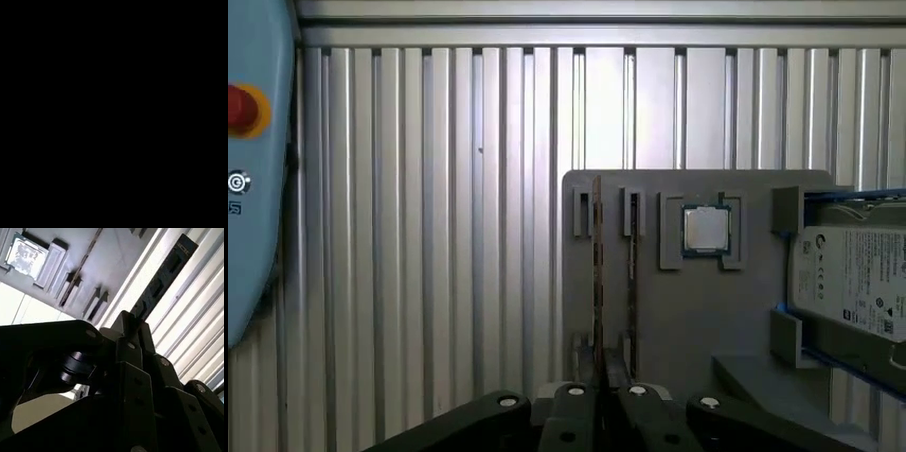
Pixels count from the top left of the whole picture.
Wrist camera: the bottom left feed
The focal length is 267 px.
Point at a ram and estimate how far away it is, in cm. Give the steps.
Pixel: (162, 280)
Edges: (136, 316), (190, 239)
Span in the image = sqrt((190 - 136)^2 + (316 - 239)^2) = 94 px
Real span ≈ 4.9 cm
Depth = focal length * real span / span in the image = 267 * 4.9 / 94 = 13.9 cm
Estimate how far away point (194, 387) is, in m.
0.12
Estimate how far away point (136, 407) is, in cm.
7.8
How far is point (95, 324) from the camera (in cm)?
33.7
